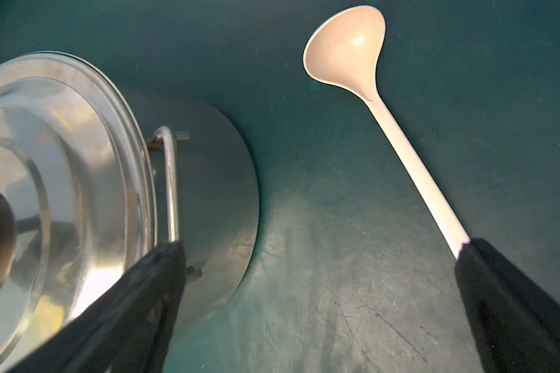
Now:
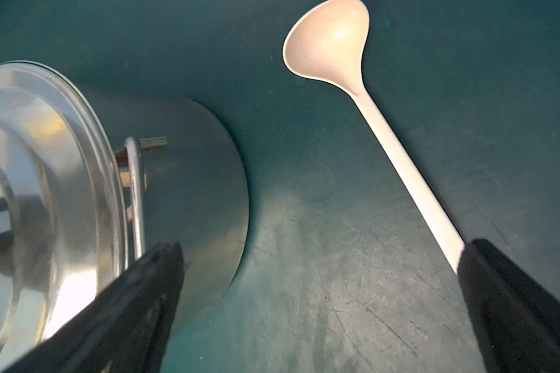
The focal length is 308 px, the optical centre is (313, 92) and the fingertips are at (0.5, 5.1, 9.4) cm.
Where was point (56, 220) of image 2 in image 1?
[84, 208]
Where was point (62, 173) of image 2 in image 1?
[92, 161]
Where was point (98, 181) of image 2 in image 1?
[129, 169]
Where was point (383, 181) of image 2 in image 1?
[395, 186]
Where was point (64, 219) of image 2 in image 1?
[92, 207]
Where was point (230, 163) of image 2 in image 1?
[242, 165]
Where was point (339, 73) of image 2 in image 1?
[354, 79]
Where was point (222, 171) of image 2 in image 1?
[233, 173]
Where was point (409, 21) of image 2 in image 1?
[421, 33]
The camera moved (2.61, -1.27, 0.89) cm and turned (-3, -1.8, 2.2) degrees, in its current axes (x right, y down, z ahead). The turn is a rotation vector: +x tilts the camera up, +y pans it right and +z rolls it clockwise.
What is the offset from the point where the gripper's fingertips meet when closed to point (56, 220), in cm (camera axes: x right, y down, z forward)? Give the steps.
Same point in image 1: (84, 208)
Lens distortion: small
Without the rotation = (84, 208) rotated by (3, 1.8, -2.2) degrees = (107, 196)
Disparity in x = 107 - 56 = 51 px
Pixels from centre = 107 - 313 = -206 px
Depth = (focal length × move right - pixels from centre × move ahead) / disparity = (308 × 2.61 - (-206) × 0.89) / 51 = (803.88 - (-183.34)) / 51 = 987.22 / 51 = 19.4 cm
Right of the camera ≈ -16.3 cm
Down from the camera ≈ 7.6 cm
Offset = (right, down, depth) - fingertips = (-16.3, 7.6, 19.4) - (0.5, 5.1, 9.4) = (-16.8, 2.5, 10.0) cm
If I closed now, would that point be between the fingertips? no
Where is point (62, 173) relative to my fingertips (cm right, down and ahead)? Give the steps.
Same point in image 1: (92, 161)
Lens distortion: small
Without the rotation = (92, 161) rotated by (3, 1.8, -2.2) degrees = (111, 151)
Disparity in x = 111 - 62 = 49 px
Pixels from centre = 111 - 313 = -202 px
Depth = (focal length × move right - pixels from centre × move ahead) / disparity = (308 × 2.61 - (-202) × 0.89) / 49 = (803.88 - (-179.78)) / 49 = 983.66 / 49 = 20.1 cm
Right of the camera ≈ -16.4 cm
Down from the camera ≈ 5.0 cm
Offset = (right, down, depth) - fingertips = (-16.4, 5.0, 20.1) - (0.5, 5.1, 9.4) = (-16.9, -0.1, 10.7) cm
If I closed now, would that point be between the fingertips? no
